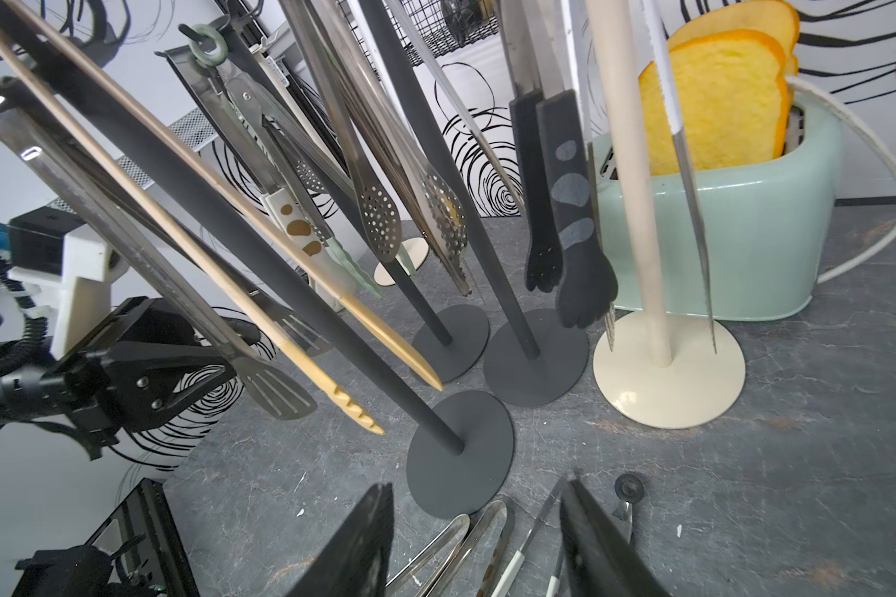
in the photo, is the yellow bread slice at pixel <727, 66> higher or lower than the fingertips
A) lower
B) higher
B) higher
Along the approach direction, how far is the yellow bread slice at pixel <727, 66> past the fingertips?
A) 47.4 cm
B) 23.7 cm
B) 23.7 cm
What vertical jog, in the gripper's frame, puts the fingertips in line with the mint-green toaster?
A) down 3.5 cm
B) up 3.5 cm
B) up 3.5 cm
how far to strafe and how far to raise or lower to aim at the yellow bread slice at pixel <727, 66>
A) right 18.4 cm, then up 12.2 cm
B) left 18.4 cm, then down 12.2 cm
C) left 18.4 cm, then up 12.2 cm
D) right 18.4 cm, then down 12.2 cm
A) right 18.4 cm, then up 12.2 cm
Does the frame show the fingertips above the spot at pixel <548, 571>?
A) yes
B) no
A) yes
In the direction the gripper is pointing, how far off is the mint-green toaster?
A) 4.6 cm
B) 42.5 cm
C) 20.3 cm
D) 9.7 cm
C) 20.3 cm
